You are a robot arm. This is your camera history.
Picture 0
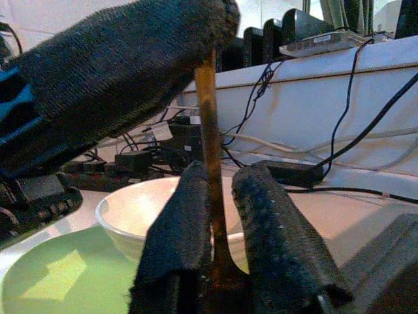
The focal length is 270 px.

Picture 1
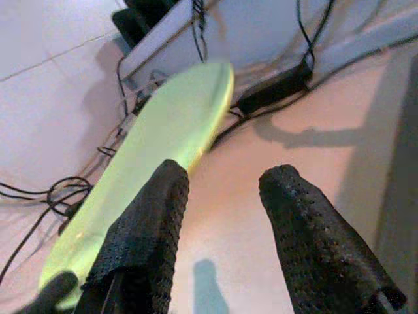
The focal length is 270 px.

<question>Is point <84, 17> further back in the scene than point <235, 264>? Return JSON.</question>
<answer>{"value": true}</answer>
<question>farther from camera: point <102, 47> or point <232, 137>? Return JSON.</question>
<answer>{"value": "point <102, 47>"}</answer>
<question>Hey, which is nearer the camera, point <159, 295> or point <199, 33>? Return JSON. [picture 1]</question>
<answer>{"value": "point <159, 295>"}</answer>
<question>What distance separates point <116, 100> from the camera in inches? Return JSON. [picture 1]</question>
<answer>{"value_in": 30}</answer>
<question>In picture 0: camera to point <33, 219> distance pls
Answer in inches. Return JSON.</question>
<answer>{"value_in": 3}</answer>
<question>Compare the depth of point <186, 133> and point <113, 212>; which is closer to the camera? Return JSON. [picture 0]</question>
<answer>{"value": "point <113, 212>"}</answer>
